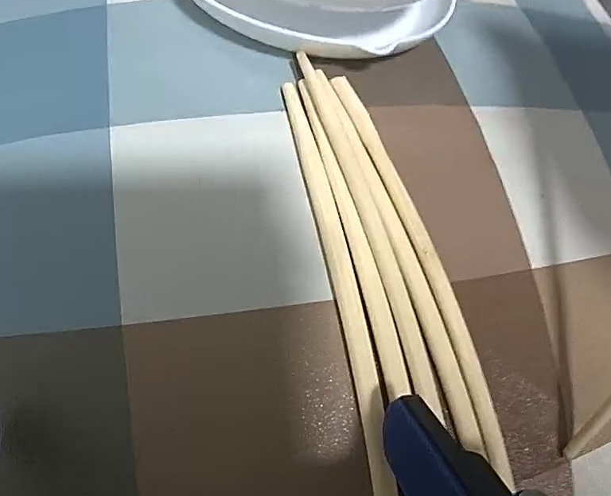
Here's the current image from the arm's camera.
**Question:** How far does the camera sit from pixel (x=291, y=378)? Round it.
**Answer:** about 12 centimetres

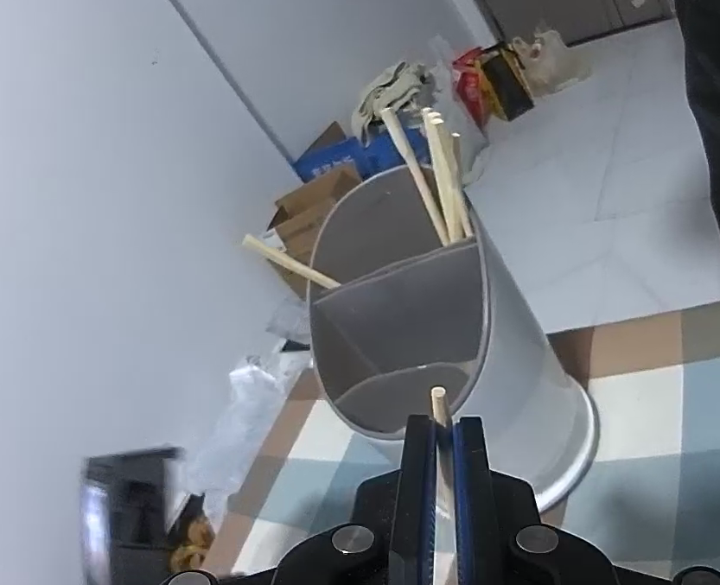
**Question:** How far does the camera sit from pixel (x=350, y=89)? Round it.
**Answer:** about 170 centimetres

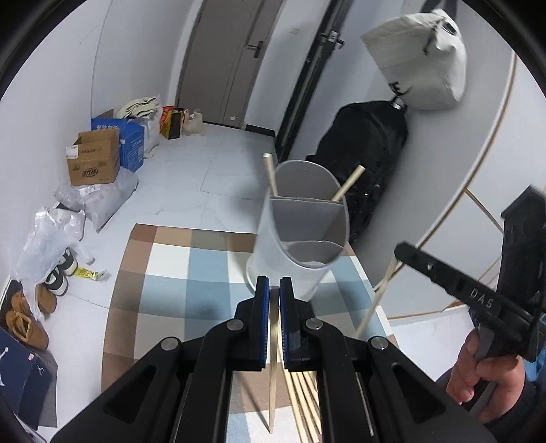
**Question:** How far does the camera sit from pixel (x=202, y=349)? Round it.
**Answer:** about 6 centimetres

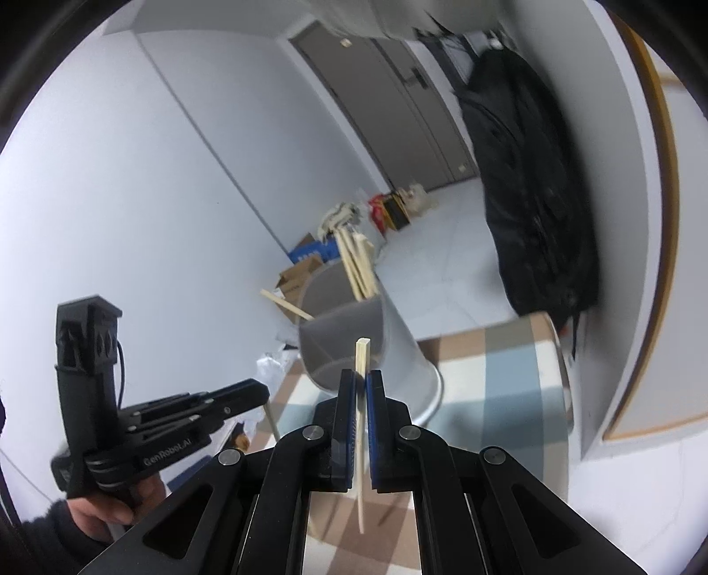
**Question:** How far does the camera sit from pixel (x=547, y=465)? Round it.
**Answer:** about 17 centimetres

